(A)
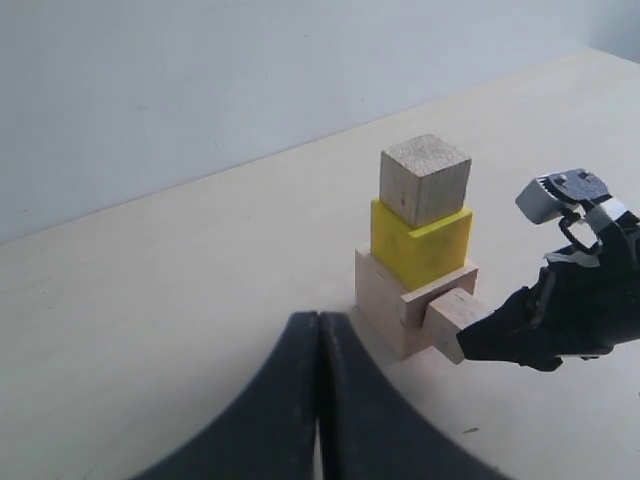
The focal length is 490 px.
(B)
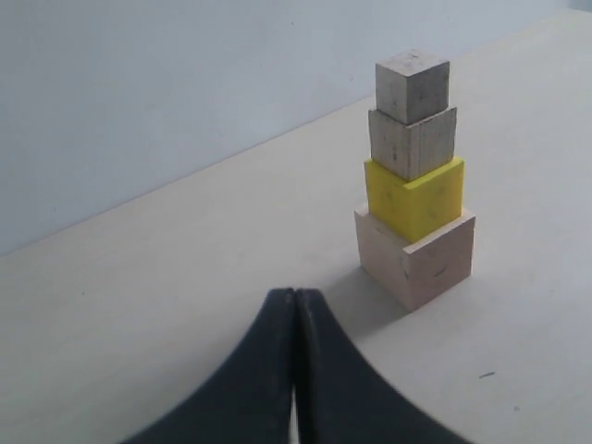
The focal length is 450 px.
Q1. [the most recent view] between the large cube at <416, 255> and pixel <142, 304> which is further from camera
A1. pixel <142, 304>

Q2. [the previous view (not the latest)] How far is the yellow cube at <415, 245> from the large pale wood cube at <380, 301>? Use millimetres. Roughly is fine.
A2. 82

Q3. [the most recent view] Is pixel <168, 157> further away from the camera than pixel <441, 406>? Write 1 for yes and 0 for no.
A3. 1

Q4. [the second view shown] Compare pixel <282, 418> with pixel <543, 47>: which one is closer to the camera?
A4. pixel <282, 418>

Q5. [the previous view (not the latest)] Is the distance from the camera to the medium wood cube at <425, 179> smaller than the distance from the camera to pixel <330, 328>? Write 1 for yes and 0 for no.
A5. 0

